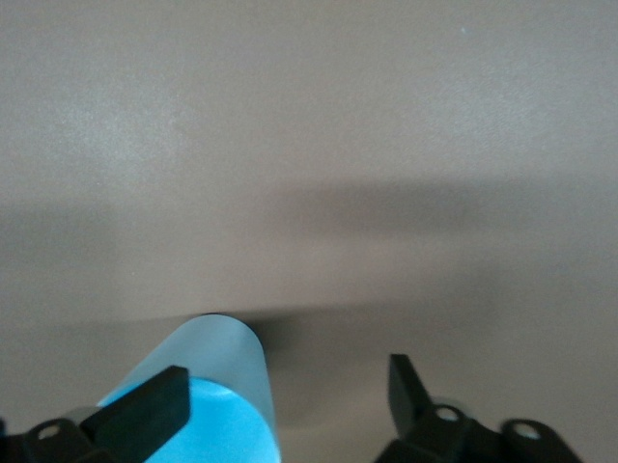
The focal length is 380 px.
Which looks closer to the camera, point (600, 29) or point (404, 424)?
point (404, 424)

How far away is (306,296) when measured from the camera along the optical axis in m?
0.218

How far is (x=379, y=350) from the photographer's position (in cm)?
22.9

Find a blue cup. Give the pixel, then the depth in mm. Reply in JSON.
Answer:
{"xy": [216, 386], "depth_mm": 137}

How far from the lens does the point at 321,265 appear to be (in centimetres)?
21.6

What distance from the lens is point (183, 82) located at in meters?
0.192

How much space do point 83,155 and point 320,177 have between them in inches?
4.94

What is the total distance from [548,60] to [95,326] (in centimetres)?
29.6

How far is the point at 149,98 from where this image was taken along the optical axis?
0.632 feet

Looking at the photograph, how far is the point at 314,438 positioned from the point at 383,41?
0.780 feet

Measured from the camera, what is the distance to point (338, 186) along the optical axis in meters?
0.209

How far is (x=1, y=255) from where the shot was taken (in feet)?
0.658

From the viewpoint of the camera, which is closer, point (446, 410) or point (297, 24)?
point (446, 410)

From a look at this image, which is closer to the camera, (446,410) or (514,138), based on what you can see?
(446,410)

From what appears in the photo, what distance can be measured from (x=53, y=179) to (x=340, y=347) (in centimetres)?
18.4

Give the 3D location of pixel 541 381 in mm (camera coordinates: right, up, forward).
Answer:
(150, -96, 243)

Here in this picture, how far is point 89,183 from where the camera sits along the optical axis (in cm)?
19.8

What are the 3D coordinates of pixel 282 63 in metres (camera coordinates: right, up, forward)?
(-0.015, 0.090, 0.195)
